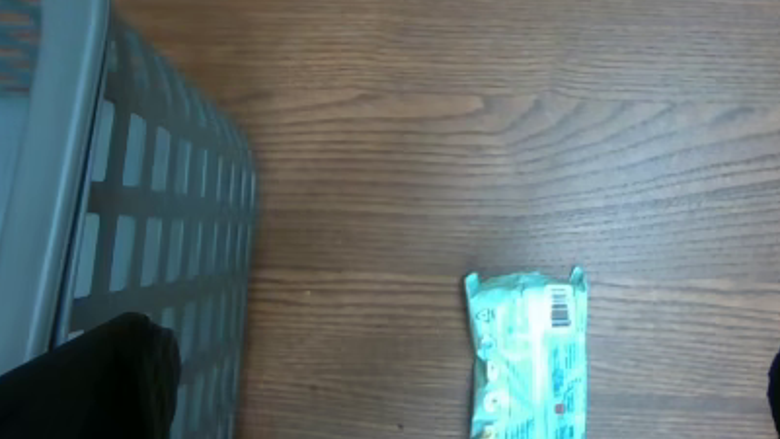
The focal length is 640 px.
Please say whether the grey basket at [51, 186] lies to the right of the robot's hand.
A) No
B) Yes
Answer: A
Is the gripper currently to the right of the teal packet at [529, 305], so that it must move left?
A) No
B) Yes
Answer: A
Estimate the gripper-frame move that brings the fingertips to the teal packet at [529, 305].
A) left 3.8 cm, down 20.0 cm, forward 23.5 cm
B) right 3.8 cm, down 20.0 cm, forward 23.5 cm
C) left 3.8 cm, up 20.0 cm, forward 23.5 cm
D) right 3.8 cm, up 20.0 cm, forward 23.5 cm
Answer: B
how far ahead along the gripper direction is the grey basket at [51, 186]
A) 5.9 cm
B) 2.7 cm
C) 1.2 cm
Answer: A
